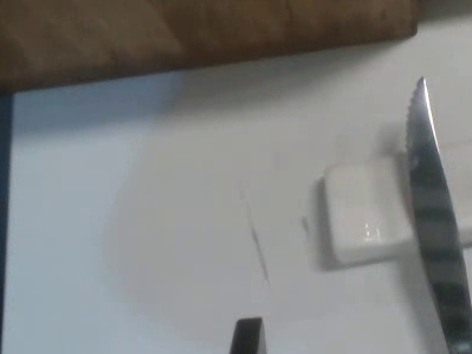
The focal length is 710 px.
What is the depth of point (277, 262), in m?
0.328
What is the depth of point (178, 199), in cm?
34.5
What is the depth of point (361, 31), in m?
0.338
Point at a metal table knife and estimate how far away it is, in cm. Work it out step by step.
Location: (439, 244)
Edges: (423, 265), (463, 257)
Size in the image = √((463 - 423)² + (265 - 257)²) = 41 px
Actual size ≈ 1.7 cm
Depth = focal length · actual size / size in the image = 710 · 1.7 / 41 = 29.4 cm
